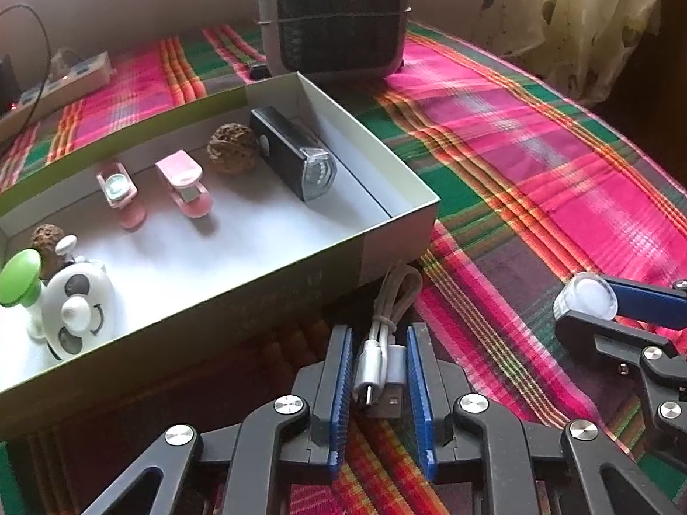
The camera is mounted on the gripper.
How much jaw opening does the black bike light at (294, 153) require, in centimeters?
It measures about 3.0 centimeters.
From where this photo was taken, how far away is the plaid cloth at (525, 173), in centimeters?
The camera is 22.4 centimeters from the plaid cloth at (525, 173).
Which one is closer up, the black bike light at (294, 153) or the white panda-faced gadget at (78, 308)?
The white panda-faced gadget sits closer.
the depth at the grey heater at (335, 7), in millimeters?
Looks like 224 millimeters.
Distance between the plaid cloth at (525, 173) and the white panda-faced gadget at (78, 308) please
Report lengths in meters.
approx 0.259 meters
